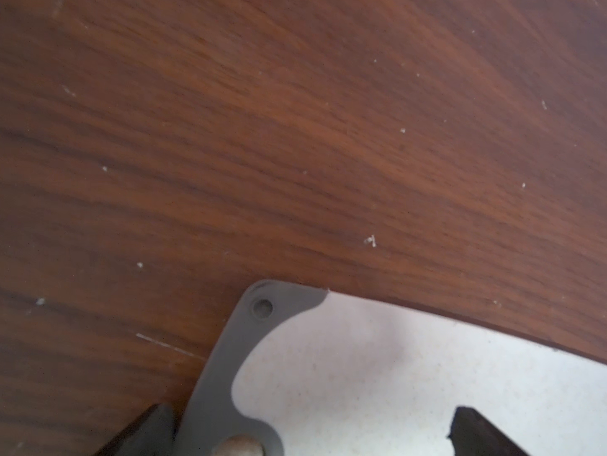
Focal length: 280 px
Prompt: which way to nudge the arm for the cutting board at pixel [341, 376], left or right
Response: right

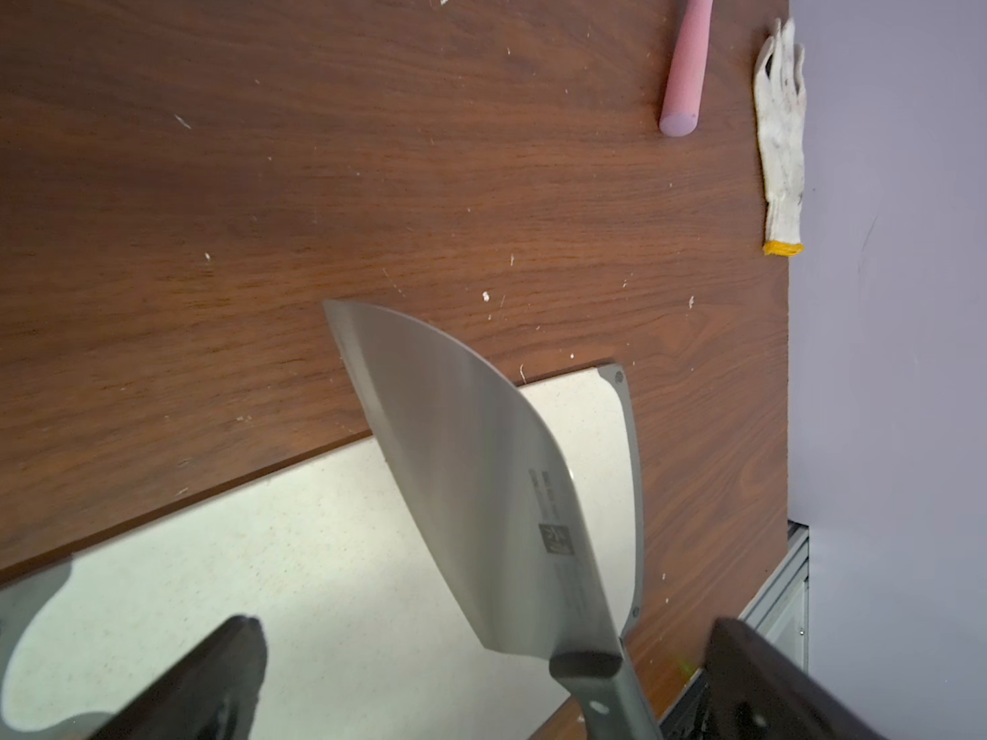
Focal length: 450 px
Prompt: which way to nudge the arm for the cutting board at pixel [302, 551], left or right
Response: left

